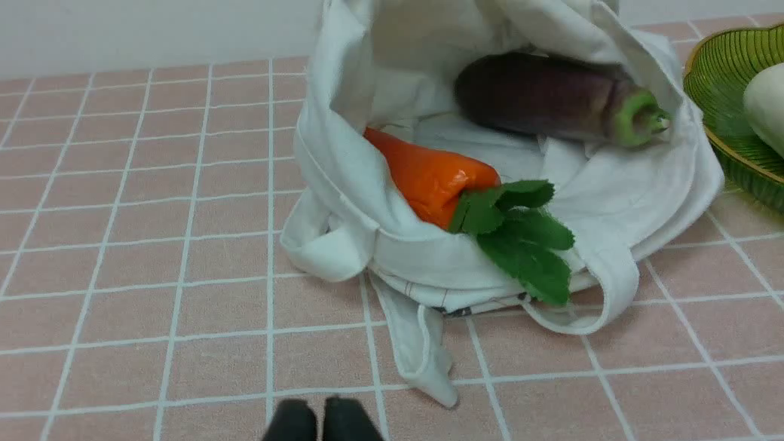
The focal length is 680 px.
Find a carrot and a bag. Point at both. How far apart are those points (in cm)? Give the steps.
Carrot: pixel (430, 177), depth ≈ 31.2 cm
Bag: pixel (610, 196), depth ≈ 35.0 cm
Offset across the image ≈ 9.9 cm
Depth offset = 35.0 − 31.2 = 3.8 cm
Distance = √(offset across the image² + depth offset²) = √(9.9² + 3.8²) = 10.6 cm
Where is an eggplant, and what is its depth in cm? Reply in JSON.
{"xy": [535, 95], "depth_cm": 38.7}
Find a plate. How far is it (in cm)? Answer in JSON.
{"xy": [717, 68], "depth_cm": 42.9}
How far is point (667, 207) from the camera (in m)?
0.32
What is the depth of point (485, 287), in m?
0.29
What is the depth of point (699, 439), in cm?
26.6
